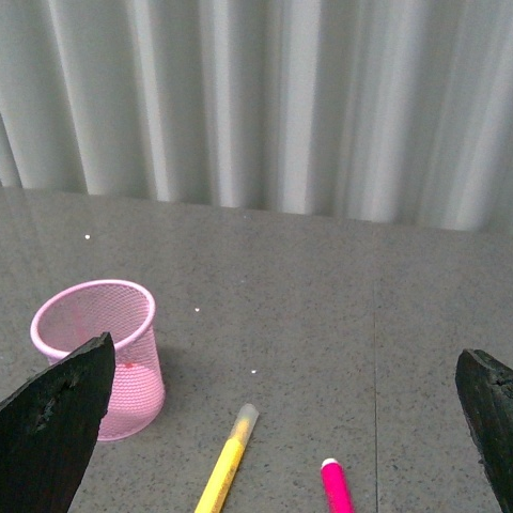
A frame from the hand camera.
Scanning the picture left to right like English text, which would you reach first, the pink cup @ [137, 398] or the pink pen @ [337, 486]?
The pink cup.
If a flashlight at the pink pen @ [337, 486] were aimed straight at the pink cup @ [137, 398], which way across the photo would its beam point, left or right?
Left.
